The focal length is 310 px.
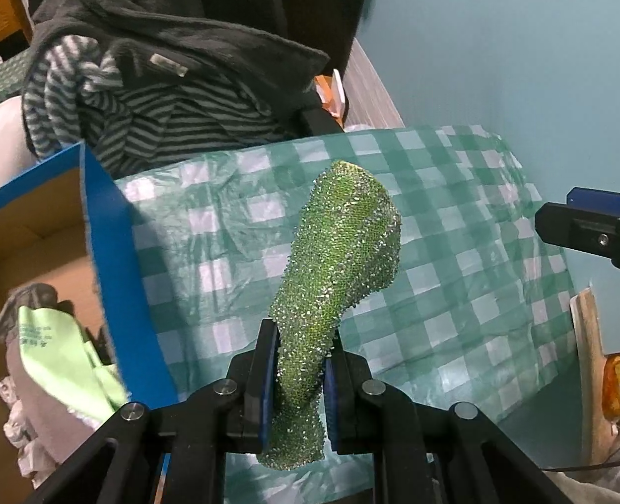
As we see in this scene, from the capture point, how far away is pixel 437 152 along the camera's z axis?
1.242ft

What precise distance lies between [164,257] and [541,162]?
55.4 cm

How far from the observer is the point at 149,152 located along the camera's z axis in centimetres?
46.7

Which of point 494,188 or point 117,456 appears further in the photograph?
point 494,188

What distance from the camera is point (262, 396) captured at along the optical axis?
7.3 centimetres

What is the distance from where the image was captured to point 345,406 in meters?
0.073

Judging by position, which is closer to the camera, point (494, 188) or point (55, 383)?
point (55, 383)

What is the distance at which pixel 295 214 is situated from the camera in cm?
31.8

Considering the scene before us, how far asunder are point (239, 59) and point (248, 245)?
0.926 feet

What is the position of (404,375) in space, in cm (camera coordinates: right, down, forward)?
(9.5, 12.3, 27.6)

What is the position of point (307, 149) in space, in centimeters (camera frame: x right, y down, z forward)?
(-0.2, -12.1, 34.8)

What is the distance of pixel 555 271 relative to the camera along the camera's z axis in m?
0.341

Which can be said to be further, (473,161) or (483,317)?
(473,161)

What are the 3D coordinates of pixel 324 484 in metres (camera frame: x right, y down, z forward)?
(0.017, 0.222, 0.230)

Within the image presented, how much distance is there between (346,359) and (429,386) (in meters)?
0.239

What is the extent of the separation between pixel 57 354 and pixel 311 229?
0.244m

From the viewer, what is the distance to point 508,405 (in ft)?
0.890

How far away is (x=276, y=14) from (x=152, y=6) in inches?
7.80

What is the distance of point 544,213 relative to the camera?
110mm

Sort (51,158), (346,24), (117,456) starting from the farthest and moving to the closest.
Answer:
(346,24) → (51,158) → (117,456)

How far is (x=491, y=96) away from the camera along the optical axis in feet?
1.458

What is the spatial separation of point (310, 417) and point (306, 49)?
1.560ft

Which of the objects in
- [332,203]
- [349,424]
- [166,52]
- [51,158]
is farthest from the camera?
[166,52]
